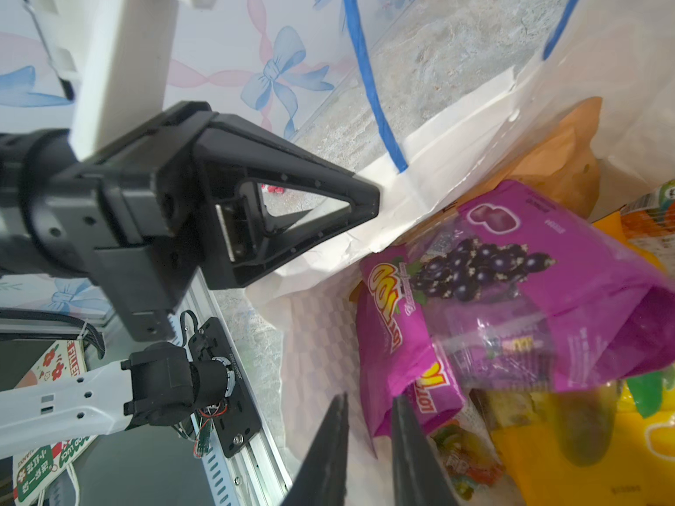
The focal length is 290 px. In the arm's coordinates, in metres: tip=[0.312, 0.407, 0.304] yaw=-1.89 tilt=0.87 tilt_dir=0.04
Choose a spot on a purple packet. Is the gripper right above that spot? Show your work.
Purple packet: pixel (550, 310)
Where the gripper would land: (410, 391)
Gap right in the image ≈ 0.068 m
Gap up in the image ≈ 0.034 m
Image right, in the arm's axes = (cos(yaw), sin(yaw)) = (cos(-1.89), sin(-1.89)) = (-0.314, -0.949)
Image up, in the arm's axes = (-sin(yaw), cos(yaw)) = (0.949, -0.314)
Move = gap right × image right + gap up × image up = 0.068 × (-0.314, -0.949) + 0.034 × (0.949, -0.314) = (0.011, -0.075) m
Goal = tip + move = (0.312, 0.407) + (0.011, -0.075) = (0.323, 0.332) m
Length of the move = √(0.011² + (-0.075)²) = 0.076 m
Lined up (within 0.02 m)? 0.076 ≥ 0.02, so no
